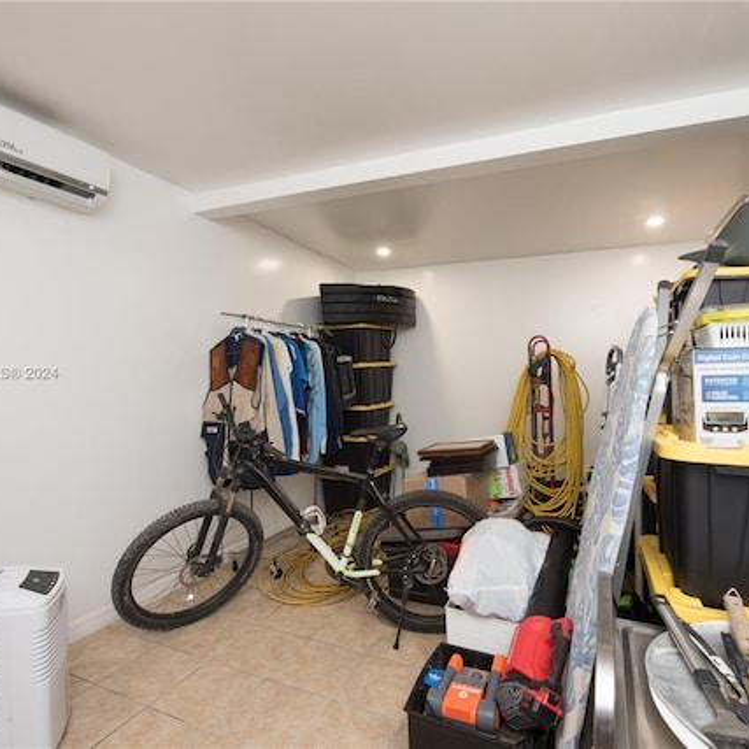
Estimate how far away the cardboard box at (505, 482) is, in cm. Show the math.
Edge pixels: (506, 465), (506, 500)
True span parallel to the image plane ~ 23.8 cm
Span in pixels = 500 - 465 = 35 px
Focal length ~ 420 px
Depth = focal length * true span / span in pixels = 420 * 23.8 / 35 = 285.6 cm
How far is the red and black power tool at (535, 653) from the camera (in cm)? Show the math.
Edge pixels: (539, 615), (539, 682)
True span parallel to the image plane ~ 19.6 cm
Span in pixels = 682 - 615 = 67 px
Depth = focal length * true span / span in pixels = 420 * 19.6 / 67 = 122.9 cm
